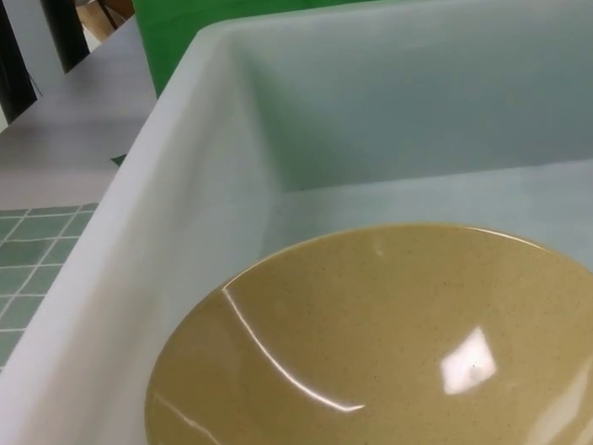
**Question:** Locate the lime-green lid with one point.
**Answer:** can't see any lime-green lid

